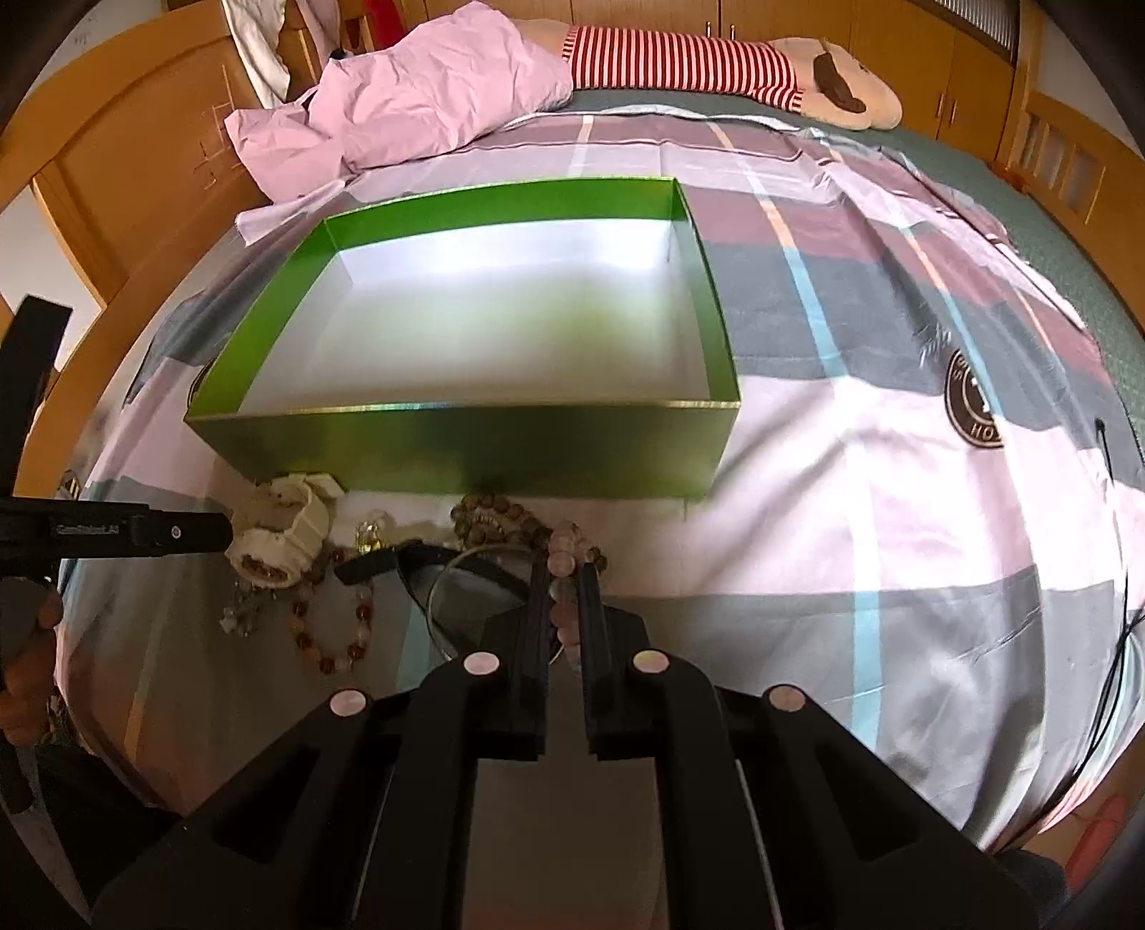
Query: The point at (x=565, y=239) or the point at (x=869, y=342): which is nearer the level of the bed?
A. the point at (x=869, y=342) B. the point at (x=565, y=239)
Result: A. the point at (x=869, y=342)
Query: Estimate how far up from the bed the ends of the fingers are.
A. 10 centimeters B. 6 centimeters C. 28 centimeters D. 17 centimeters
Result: B. 6 centimeters
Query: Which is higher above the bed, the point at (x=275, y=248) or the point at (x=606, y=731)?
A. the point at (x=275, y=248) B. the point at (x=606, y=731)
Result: B. the point at (x=606, y=731)
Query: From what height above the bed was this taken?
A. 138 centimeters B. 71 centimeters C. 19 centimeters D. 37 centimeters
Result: C. 19 centimeters
